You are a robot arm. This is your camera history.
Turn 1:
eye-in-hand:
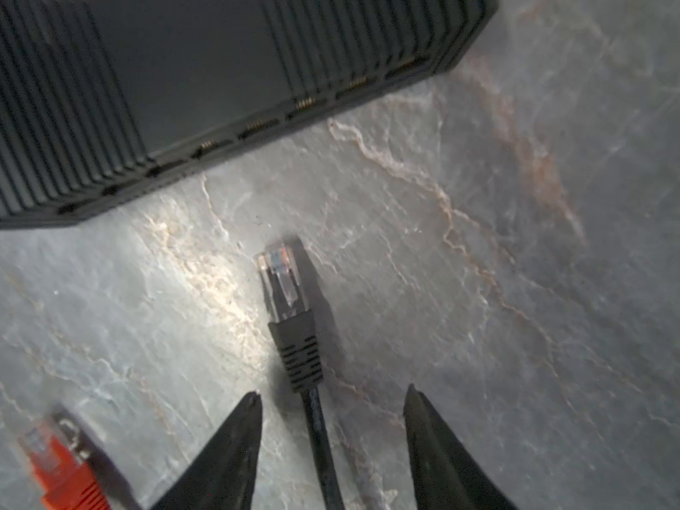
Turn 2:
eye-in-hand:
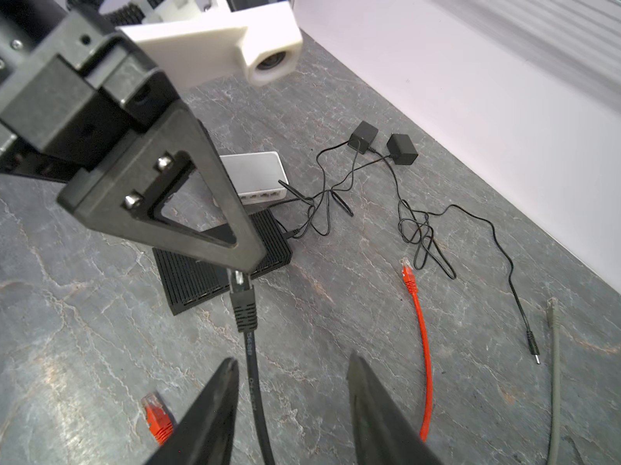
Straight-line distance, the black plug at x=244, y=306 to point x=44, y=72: 11.8cm.
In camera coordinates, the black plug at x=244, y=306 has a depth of 14.2cm.
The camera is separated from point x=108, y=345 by 24.0cm.
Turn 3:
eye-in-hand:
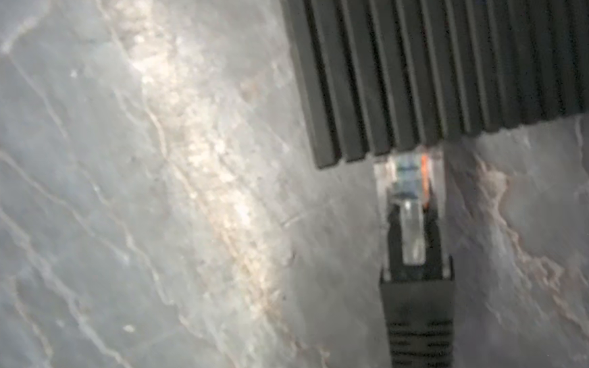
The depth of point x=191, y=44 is 9.7cm.
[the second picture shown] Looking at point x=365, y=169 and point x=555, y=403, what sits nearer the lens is point x=555, y=403.
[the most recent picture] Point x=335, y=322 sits 10.5cm from the camera.
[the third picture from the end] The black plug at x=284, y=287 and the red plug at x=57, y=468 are 10.5cm apart.
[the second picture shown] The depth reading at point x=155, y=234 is 11.8cm.
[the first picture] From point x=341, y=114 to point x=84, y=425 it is 14.5cm.
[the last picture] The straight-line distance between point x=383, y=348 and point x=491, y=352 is 2.5cm.
